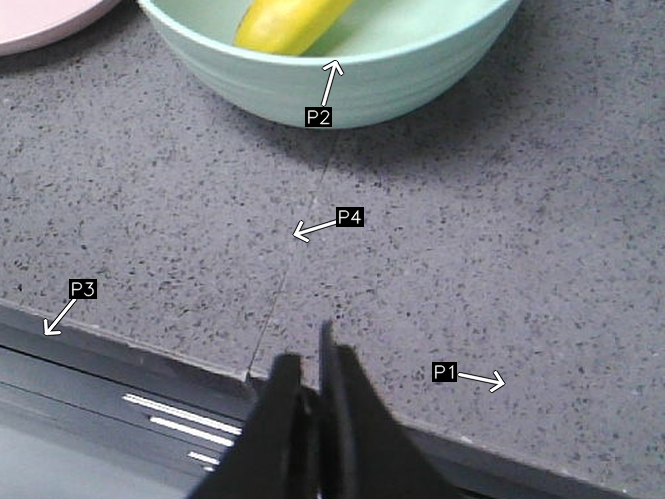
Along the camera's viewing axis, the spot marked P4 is 12.8 inches out.
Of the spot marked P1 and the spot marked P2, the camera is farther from the spot marked P1.
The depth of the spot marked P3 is 12.9 inches.
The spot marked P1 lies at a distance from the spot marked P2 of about 6.0 inches.
